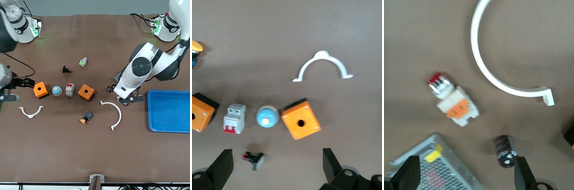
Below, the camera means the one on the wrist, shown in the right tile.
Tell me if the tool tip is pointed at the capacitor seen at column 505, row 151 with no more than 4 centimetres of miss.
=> no
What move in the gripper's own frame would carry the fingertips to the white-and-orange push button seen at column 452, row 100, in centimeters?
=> left 2.7 centimetres, up 4.5 centimetres, forward 11.3 centimetres
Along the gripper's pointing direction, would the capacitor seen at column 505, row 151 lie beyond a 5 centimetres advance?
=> yes
